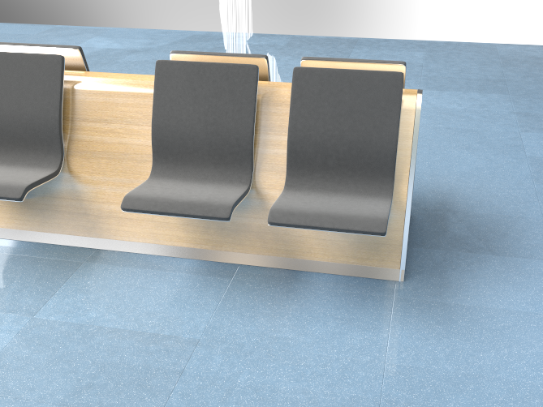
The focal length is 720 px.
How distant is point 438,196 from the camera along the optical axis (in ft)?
13.7

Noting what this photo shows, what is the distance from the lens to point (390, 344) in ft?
9.31

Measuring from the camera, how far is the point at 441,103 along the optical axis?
5863 millimetres

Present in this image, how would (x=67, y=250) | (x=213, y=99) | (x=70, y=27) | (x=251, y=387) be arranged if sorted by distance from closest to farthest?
(x=251, y=387)
(x=213, y=99)
(x=67, y=250)
(x=70, y=27)

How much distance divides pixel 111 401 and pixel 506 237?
7.18ft

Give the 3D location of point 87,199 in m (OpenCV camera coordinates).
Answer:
(-0.92, -0.02, 3.57)

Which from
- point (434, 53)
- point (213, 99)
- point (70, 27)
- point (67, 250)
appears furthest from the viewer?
point (70, 27)

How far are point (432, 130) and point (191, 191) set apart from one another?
2561 mm

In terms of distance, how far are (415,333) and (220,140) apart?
4.06 ft

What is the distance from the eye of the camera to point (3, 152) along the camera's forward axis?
3.60m

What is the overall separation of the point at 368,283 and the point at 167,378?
108cm

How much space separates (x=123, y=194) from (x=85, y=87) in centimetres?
55

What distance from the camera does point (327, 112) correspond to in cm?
324

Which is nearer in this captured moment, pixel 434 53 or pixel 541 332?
pixel 541 332

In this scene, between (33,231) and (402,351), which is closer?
(402,351)

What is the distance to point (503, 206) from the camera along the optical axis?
4039 millimetres

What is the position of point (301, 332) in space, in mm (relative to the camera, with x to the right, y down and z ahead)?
(122, 527, 2911)

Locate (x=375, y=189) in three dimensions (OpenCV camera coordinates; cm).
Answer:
(47, -6, 324)

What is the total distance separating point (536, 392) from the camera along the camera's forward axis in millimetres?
2572

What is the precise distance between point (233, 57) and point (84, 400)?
69.5 inches

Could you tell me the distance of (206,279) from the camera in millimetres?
3304

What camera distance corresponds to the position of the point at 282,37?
27.0 ft

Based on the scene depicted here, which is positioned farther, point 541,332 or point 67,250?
point 67,250
